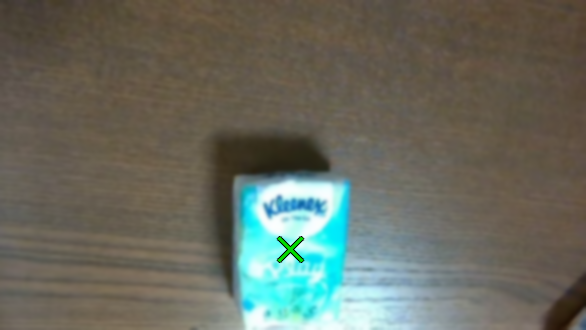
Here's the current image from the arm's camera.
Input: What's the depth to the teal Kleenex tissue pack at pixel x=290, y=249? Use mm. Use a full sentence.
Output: The teal Kleenex tissue pack at pixel x=290, y=249 has a depth from the camera of 178 millimetres.
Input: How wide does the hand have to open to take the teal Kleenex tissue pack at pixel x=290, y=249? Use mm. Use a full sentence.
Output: Measured across, the teal Kleenex tissue pack at pixel x=290, y=249 comes to 53 millimetres.
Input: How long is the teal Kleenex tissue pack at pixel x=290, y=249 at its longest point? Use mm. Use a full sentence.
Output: The longest side of the teal Kleenex tissue pack at pixel x=290, y=249 is approximately 77 millimetres.
